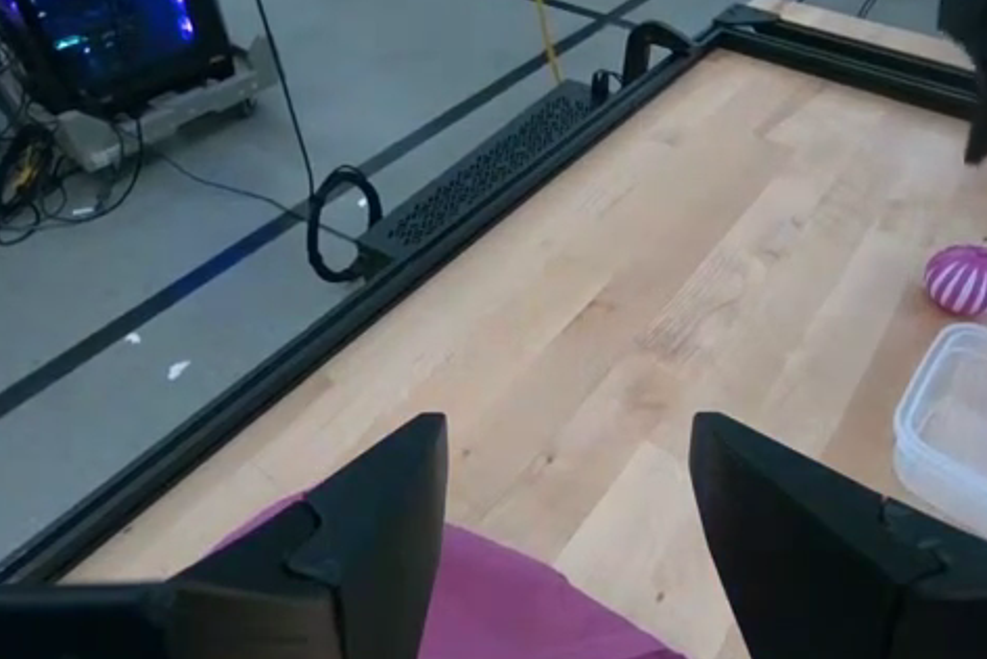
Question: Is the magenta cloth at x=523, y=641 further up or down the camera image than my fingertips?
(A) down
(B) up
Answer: (A) down

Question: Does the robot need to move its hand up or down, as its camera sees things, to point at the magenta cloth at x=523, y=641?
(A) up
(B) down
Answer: (B) down

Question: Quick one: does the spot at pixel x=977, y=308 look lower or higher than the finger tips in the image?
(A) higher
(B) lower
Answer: (A) higher

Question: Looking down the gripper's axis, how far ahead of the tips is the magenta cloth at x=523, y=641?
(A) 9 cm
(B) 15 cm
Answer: (B) 15 cm

